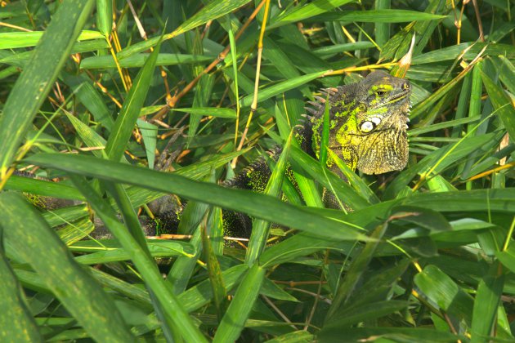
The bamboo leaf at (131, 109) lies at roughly 45 inches from the camera.
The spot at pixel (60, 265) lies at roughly 35 inches from the camera.
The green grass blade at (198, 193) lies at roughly 36 inches from the camera.
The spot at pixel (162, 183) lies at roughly 36 inches from the camera.
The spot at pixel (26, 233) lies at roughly 36 inches from the camera.
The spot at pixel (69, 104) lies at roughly 65 inches from the camera.
